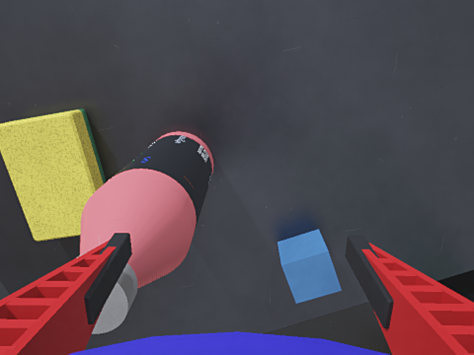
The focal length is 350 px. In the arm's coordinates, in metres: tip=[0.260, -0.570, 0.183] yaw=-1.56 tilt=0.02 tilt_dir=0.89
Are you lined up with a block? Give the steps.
Block: at (308, 266)
Going straight down, the gripper lands at: (243, 134)
Gap right in the image ≈ 0.058 m
Gap up in the image ≈ -0.108 m
Image right, in the arm's axes = (cos(yaw), sin(yaw)) = (cos(-1.56), sin(-1.56)) = (0.011, -1.000)
Image up, in the arm's axes = (-sin(yaw), cos(yaw)) = (1.000, 0.011)
Move = gap right · image right + gap up · image up = 0.058 · (0.011, -1.000) + (-0.108) · (1.000, 0.011) = (-0.107, -0.059) m
New position = tip + move = (0.260, -0.570) + (-0.107, -0.059) = (0.153, -0.629) m
Length of the move = √((-0.107)² + (-0.059)²) = 0.122 m
Lined up (within 0.02 m)? 0.122 ≥ 0.02, so no
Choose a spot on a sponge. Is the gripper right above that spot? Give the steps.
Sponge: at (51, 170)
Going straight down, the gripper lands at: (243, 134)
Gap right in the image ≈ -0.162 m
Gap up in the image ≈ -0.026 m
Image right, in the arm's axes = (cos(yaw), sin(yaw)) = (cos(-1.56), sin(-1.56)) = (0.011, -1.000)
Image up, in the arm's axes = (-sin(yaw), cos(yaw)) = (1.000, 0.011)
Move = gap right · image right + gap up · image up = -0.162 · (0.011, -1.000) + (-0.026) · (1.000, 0.011) = (-0.028, 0.162) m
New position = tip + move = (0.260, -0.570) + (-0.028, 0.162) = (0.232, -0.408) m
Length of the move = √((-0.028)² + 0.162²) = 0.164 m
Lined up (within 0.02 m)? 0.164 ≥ 0.02, so no
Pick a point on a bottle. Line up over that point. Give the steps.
Bottle: at (149, 214)
Going straight down, the gripper lands at: (243, 134)
Gap right in the image ≈ -0.044 m
Gap up in the image ≈ -0.010 m
Image right, in the arm's axes = (cos(yaw), sin(yaw)) = (cos(-1.56), sin(-1.56)) = (0.011, -1.000)
Image up, in the arm's axes = (-sin(yaw), cos(yaw)) = (1.000, 0.011)
Move = gap right · image right + gap up · image up = -0.044 · (0.011, -1.000) + (-0.010) · (1.000, 0.011) = (-0.010, 0.044) m
New position = tip + move = (0.260, -0.570) + (-0.010, 0.044) = (0.250, -0.526) m
Length of the move = √((-0.010)² + 0.044²) = 0.045 m
Lined up already (within 0.02 m)? 0.045 ≥ 0.02, so no
